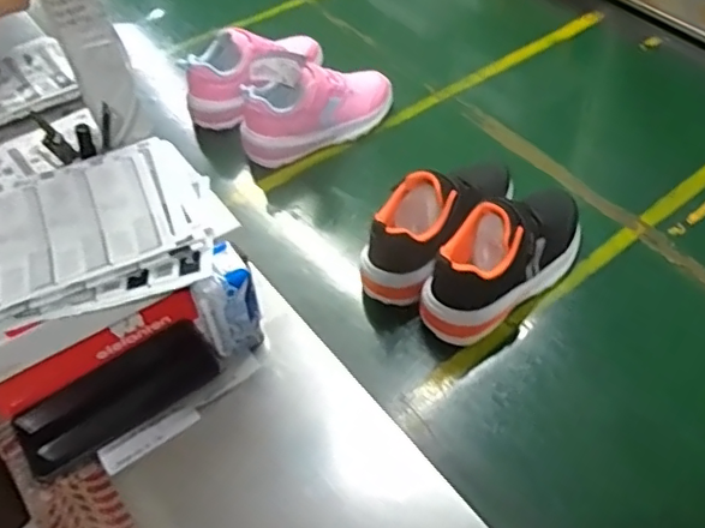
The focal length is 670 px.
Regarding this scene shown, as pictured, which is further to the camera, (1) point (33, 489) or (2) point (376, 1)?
(2) point (376, 1)

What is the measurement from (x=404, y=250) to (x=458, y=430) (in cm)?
18.0

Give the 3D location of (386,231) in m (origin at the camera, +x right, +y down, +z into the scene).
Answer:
(0.034, -0.032, 0.647)

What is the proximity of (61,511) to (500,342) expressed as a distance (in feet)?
1.328

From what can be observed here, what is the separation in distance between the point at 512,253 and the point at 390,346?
0.516 ft

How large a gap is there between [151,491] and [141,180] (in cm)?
27.5

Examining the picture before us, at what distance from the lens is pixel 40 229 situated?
2.073 ft

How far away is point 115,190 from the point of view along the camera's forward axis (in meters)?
0.652

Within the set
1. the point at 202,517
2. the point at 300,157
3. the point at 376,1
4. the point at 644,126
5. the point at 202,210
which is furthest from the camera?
the point at 376,1

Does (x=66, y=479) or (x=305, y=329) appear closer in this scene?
(x=66, y=479)

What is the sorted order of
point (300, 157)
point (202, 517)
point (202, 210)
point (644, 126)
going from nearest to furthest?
point (202, 517), point (202, 210), point (300, 157), point (644, 126)

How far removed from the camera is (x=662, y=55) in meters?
1.080

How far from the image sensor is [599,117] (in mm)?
1216

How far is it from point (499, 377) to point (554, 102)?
75.3 cm

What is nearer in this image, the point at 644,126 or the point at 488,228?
the point at 488,228

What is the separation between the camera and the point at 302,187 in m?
0.894

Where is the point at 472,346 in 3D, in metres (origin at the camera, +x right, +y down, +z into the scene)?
(0.122, 0.083, 0.666)

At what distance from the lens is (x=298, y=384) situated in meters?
0.632

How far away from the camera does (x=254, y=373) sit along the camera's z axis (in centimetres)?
64.5

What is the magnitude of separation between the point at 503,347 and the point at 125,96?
437mm

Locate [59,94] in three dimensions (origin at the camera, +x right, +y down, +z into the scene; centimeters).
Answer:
(-36.5, -21.7, 90.6)

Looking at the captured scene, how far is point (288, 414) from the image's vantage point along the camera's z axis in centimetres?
61.2

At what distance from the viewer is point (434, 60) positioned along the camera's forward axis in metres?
1.186
